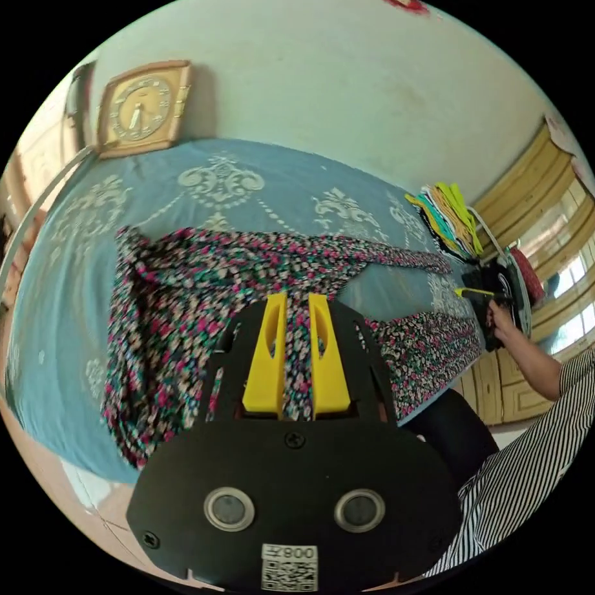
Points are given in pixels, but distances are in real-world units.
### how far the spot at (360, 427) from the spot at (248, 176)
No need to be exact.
33 in

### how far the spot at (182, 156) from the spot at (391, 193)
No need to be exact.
52 in

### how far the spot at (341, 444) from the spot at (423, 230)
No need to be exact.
54 in

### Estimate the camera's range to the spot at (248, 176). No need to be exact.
25 in

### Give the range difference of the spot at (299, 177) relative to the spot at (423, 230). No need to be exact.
-11 in

